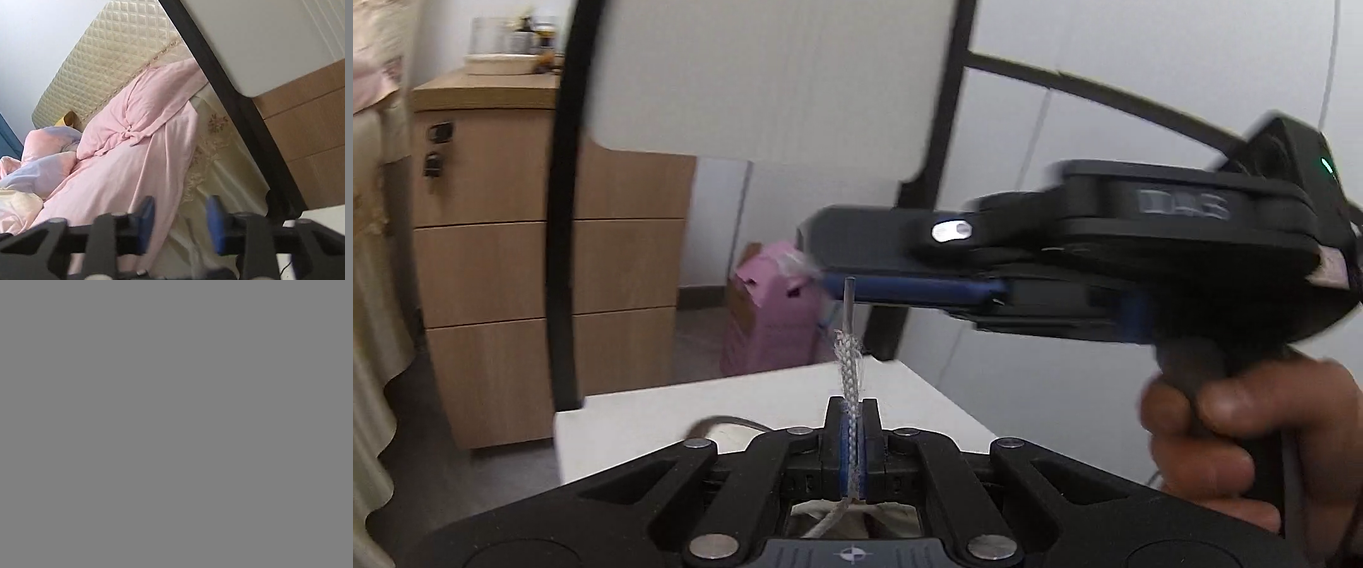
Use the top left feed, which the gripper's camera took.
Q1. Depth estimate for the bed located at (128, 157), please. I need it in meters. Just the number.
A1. 0.645

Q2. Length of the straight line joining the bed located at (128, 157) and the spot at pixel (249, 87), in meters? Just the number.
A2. 0.386

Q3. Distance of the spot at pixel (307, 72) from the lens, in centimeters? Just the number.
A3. 27.4

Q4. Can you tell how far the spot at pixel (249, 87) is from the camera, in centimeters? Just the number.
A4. 33.0

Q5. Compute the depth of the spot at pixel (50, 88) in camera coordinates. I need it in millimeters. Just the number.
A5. 1743

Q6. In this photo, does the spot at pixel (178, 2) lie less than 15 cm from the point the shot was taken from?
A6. no

